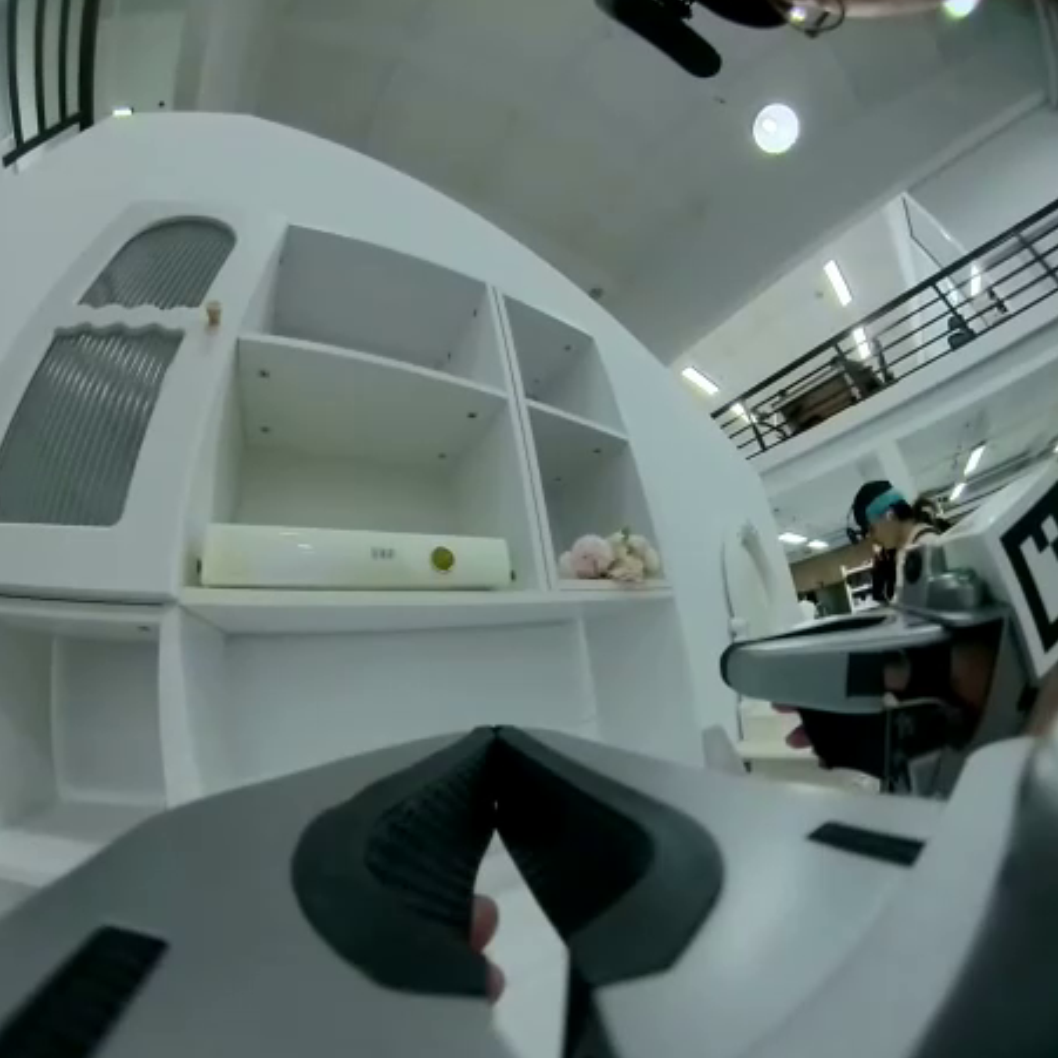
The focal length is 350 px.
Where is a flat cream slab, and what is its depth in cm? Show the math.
Location: (357, 559)
Edges: (355, 588), (357, 530)
Apparent size = √((357 - 355)² + (588 - 530)²) = 58 px
True size ≈ 5.8 cm
Depth = focal length × true size / apparent size = 350 × 5.8 / 58 = 35.0 cm
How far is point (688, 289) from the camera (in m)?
3.455
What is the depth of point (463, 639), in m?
0.619
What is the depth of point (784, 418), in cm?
330.2
